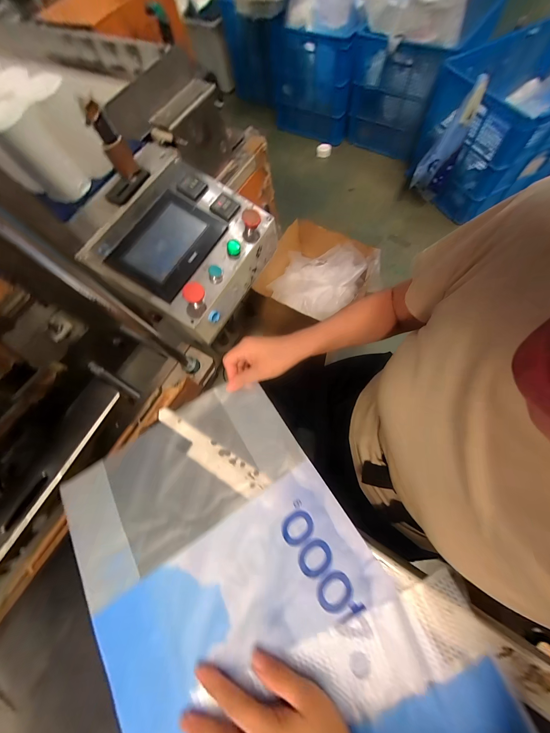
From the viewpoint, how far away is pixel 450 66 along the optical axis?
44.44 inches

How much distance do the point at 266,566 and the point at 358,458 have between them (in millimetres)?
210

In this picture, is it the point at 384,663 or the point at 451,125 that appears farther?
the point at 451,125

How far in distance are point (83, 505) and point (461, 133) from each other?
186.1cm

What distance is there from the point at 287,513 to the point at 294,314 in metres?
0.621

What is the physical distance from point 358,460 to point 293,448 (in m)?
0.145

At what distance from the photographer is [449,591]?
0.266m

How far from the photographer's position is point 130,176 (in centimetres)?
52.5

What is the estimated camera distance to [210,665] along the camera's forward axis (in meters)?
0.267

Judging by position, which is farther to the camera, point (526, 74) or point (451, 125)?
point (526, 74)

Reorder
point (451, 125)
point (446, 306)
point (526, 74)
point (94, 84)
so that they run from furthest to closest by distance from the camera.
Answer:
point (526, 74) > point (451, 125) > point (94, 84) > point (446, 306)

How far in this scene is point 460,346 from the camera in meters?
0.225

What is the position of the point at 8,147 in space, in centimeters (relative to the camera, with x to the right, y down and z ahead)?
(-46.3, -38.3, 43.9)

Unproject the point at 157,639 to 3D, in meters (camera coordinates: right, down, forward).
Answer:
(-0.128, 0.300, 0.278)

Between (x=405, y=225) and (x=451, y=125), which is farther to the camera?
(x=405, y=225)

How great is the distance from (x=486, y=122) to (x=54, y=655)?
2014 mm

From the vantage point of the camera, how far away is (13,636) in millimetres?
288

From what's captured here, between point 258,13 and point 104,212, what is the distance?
6.978 feet

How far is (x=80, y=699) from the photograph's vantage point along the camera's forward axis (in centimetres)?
26.7

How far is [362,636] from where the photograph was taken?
258 mm

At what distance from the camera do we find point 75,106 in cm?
43.2

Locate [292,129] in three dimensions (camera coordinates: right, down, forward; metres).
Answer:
(0.147, -1.888, 1.933)

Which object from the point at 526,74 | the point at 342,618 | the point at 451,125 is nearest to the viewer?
the point at 342,618
